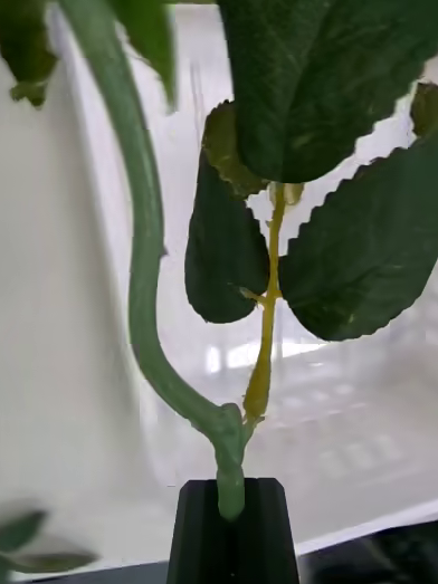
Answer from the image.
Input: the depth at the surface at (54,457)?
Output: 0.366 m
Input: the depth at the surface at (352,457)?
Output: 0.353 m
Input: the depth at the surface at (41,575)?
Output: 0.409 m
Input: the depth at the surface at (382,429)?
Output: 0.375 m
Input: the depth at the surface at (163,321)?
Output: 0.331 m
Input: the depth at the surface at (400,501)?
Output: 0.316 m
